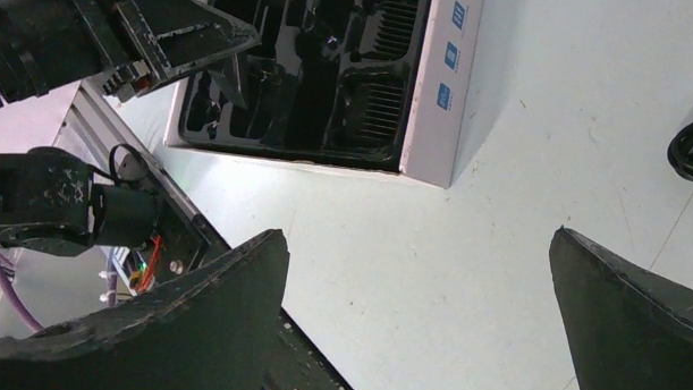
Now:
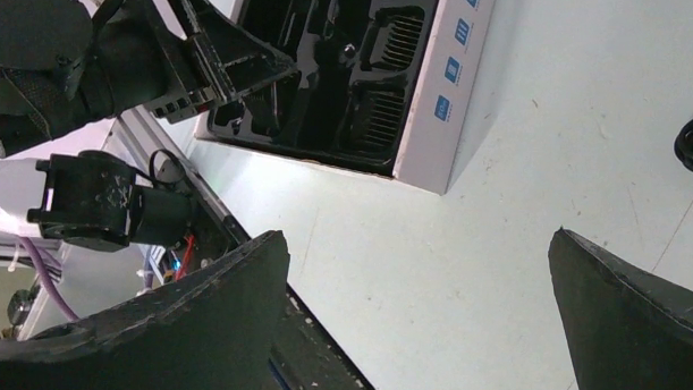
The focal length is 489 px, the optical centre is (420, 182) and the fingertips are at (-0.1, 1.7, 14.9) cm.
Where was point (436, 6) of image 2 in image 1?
out of view
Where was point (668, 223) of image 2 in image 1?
[660, 230]
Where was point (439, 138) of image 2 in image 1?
[443, 130]
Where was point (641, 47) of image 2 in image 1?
[633, 47]
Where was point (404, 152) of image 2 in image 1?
[410, 144]
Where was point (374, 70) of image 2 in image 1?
[365, 61]
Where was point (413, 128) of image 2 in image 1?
[417, 118]
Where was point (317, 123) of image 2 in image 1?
[304, 121]
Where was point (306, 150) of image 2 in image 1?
[296, 150]
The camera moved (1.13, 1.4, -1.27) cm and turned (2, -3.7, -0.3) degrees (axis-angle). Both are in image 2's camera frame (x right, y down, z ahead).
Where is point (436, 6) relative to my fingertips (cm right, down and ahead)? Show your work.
Same point in image 1: out of view, so can't triangulate
Depth ≈ 34.3 cm
Right of the camera = (x - centre x) · depth / focal length = (436 - 420) · 34.3 / 489 = 1.1 cm
Down from the camera = (y - centre y) · depth / focal length = (6 - 182) · 34.3 / 489 = -12.3 cm
From the fingertips = (right, down, depth) - fingertips = (1.1, -12.3, 34.3) - (-0.1, 1.7, 14.9) = (1.2, -14.0, 19.4) cm
Would closing now pinch that exact spot? no
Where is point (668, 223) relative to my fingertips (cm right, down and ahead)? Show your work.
Same point in image 1: (660, 230)
Lens distortion: small
Without the rotation = (660, 230) rotated by (-2, 3.7, 0.3) degrees = (701, 251)
Shift in x = 701 - 668 = 33 px
Pixels from centre = 701 - 420 = 281 px
Depth = (focal length · move right - pixels from centre · move ahead) / shift = (489 · 1.13 - 281 · (-1.27)) / 33 = (552.57 - (-356.87)) / 33 = 909.44 / 33 = 27.6 cm
Right of the camera = (x - centre x) · depth / focal length = (668 - 420) · 27.6 / 489 = 14.0 cm
Down from the camera = (y - centre y) · depth / focal length = (223 - 182) · 27.6 / 489 = 2.3 cm
From the fingertips = (right, down, depth) - fingertips = (14.0, 2.3, 27.6) - (-0.1, 1.7, 14.9) = (14.1, 0.6, 12.7) cm
Would closing now pinch that exact spot? no
